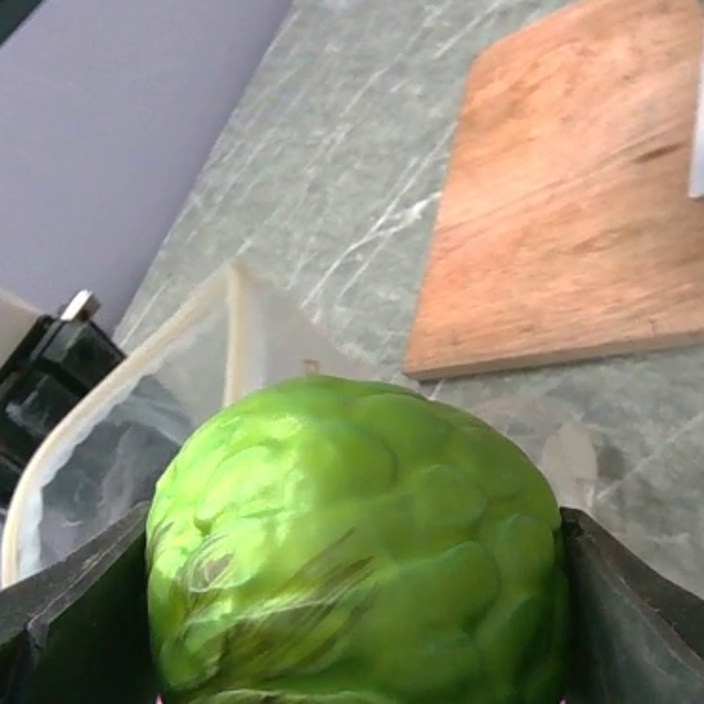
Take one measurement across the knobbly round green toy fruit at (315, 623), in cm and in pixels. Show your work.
Actual span ≈ 5.8 cm
Edges: (151, 627), (568, 617)
Span in pixels = sqrt((568 - 151)^2 + (627 - 617)^2) = 417 px
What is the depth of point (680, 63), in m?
0.391
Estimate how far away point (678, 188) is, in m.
0.366
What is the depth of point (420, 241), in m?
0.519
